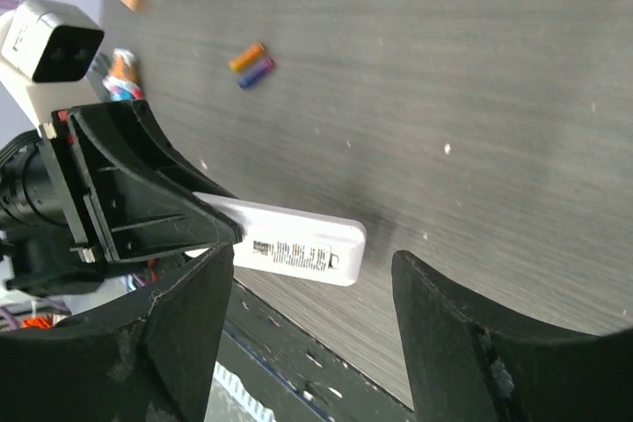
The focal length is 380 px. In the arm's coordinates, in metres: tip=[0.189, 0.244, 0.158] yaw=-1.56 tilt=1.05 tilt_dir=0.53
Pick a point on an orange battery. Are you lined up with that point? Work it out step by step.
Orange battery: pixel (247, 56)
Going straight down, the gripper lands at: (451, 233)
Gap right in the image ~ -0.189 m
Gap up in the image ~ 0.158 m
Image right, in the arm's axes = (cos(yaw), sin(yaw)) = (cos(-1.56), sin(-1.56)) = (0.011, -1.000)
Image up, in the arm's axes = (-sin(yaw), cos(yaw)) = (1.000, 0.011)
Move = gap right * image right + gap up * image up = -0.189 * (0.011, -1.000) + 0.158 * (1.000, 0.011) = (0.156, 0.191) m
Target = tip + move = (0.189, 0.244) + (0.156, 0.191) = (0.345, 0.435) m
Length of the move = sqrt(0.156**2 + 0.191**2) = 0.247 m
Lined up (within 0.02 m)? 0.247 >= 0.02, so no
